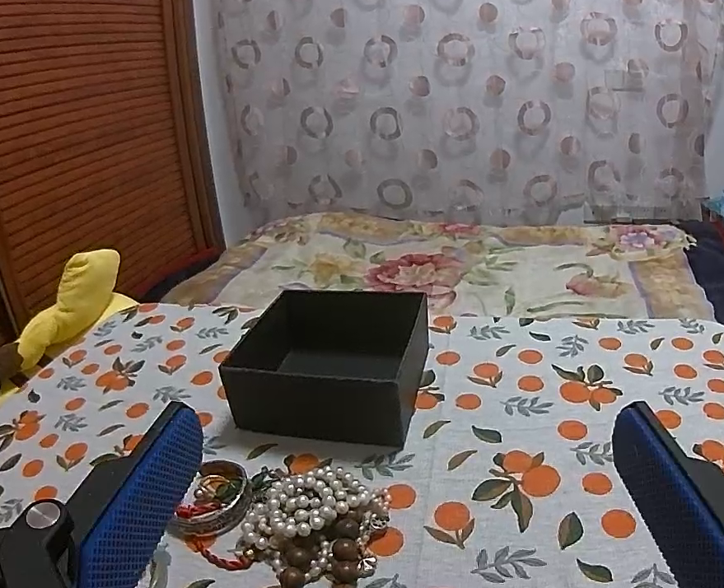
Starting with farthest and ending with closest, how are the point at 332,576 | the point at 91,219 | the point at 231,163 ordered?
1. the point at 231,163
2. the point at 91,219
3. the point at 332,576

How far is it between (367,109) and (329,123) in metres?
0.194

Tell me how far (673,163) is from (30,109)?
2.269m

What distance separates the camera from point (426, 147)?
215.5cm

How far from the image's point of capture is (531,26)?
1.812 m

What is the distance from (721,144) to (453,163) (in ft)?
4.111

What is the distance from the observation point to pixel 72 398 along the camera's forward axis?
419mm

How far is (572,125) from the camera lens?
6.356ft

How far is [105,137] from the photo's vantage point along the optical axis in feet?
3.506

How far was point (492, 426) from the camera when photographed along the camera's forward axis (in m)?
0.340

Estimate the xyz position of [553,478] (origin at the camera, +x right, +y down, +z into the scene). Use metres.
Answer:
(0.117, 0.117, 0.286)

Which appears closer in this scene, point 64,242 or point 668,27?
point 64,242

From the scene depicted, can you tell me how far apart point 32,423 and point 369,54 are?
2.045 metres

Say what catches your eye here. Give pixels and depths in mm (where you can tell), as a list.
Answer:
- yellow plush toy [73,314]: 670 mm
- pearl strand [312,503]
- orange-print cloth [576,454]: 300 mm
- empty black box [330,365]

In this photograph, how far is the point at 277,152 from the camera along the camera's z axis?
2342 millimetres

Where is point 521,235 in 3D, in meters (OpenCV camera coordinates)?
(0.464, -0.168, 1.421)

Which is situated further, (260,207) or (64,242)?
(260,207)

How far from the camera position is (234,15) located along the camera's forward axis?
6.878ft
